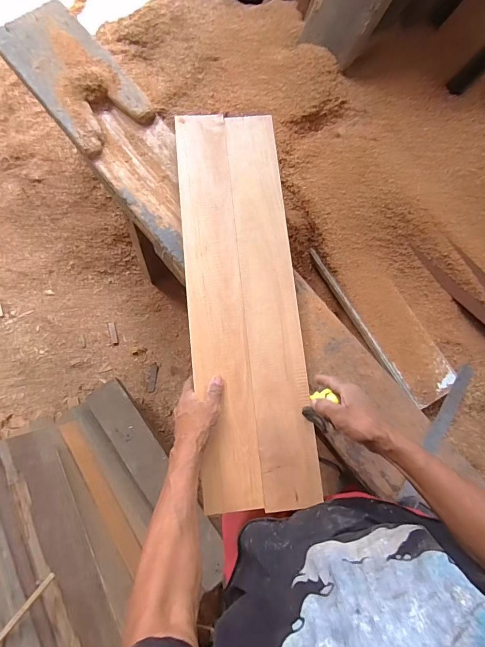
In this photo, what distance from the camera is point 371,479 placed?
0.658 m

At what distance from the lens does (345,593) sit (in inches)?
12.85

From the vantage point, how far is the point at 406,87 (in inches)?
36.30

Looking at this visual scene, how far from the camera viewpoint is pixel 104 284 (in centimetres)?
138.3

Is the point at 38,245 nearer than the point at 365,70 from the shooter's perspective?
No

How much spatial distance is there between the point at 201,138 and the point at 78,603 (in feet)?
3.509

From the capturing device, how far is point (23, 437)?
88.1cm

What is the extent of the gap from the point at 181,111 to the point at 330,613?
49.54 inches

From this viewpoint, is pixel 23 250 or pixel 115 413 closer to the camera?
pixel 115 413

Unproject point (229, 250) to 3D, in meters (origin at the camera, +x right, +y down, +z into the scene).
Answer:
(-0.025, -0.142, 0.696)

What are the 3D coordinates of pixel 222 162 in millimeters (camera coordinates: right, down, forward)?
(-41, -329, 731)

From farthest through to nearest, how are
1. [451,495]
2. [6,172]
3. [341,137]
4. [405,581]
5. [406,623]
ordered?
[6,172]
[341,137]
[451,495]
[405,581]
[406,623]

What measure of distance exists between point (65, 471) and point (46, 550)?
19.0 cm

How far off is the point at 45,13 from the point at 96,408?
3.317 feet

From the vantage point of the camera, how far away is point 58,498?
89.6 cm

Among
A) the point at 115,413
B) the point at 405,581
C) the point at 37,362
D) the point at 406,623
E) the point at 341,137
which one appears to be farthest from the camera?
the point at 37,362

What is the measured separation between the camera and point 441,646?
243 millimetres

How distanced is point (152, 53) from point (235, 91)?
45.4cm

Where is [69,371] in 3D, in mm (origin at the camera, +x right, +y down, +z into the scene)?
(-655, 182, 1348)

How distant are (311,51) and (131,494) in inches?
52.62

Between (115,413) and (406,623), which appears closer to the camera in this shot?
(406,623)

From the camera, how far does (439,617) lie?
0.258m

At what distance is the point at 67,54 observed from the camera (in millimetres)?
780
